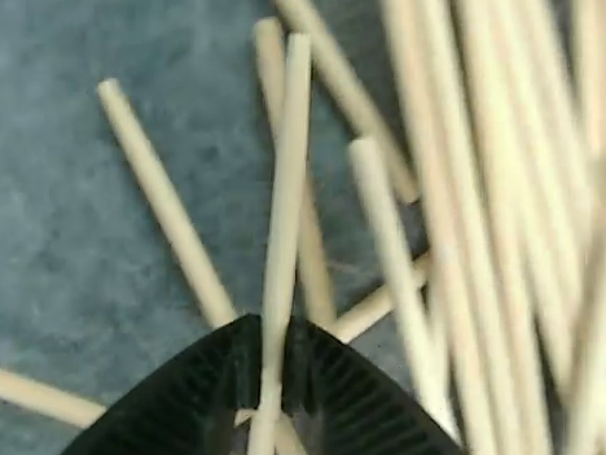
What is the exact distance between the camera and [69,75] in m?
0.135

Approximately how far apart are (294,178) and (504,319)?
0.177 ft

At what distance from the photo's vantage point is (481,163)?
0.122 meters

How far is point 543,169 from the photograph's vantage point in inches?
4.79

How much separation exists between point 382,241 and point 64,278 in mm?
75

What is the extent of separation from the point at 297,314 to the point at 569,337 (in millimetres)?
59

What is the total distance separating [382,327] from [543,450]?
42 mm

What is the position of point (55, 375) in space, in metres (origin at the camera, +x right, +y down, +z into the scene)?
(-0.059, 0.035, 0.141)

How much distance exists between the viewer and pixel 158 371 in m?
0.104

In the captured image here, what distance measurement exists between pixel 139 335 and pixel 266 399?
0.035 m

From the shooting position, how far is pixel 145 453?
0.284 ft

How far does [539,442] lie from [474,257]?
0.137 ft

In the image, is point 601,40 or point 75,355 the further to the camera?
point 75,355

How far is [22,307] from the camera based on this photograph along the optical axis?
5.51 inches

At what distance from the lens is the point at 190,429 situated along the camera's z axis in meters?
0.093

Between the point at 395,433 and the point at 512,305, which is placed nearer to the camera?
the point at 395,433

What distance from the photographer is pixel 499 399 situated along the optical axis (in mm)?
122

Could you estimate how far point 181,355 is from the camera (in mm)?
109

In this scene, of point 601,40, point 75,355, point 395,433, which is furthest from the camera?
point 75,355

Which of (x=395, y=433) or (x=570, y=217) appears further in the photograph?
(x=570, y=217)

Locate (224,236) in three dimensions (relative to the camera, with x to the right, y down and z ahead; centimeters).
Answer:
(-1.8, 0.2, 13.4)

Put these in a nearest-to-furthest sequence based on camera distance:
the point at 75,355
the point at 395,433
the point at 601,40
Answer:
the point at 395,433 → the point at 601,40 → the point at 75,355

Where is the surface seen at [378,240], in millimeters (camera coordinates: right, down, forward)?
(16, 3, 123)
